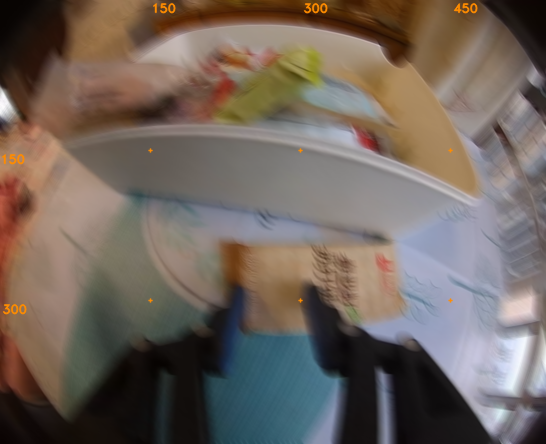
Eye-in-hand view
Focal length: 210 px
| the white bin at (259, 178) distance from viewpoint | 11 centimetres |
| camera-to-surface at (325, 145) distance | 8 centimetres |
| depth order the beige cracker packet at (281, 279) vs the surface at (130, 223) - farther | the surface at (130, 223) |
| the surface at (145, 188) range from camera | 15 centimetres |
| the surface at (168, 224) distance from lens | 16 centimetres |
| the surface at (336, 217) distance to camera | 14 centimetres |
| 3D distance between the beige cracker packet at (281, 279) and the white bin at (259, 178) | 7 centimetres |
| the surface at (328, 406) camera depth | 11 centimetres |
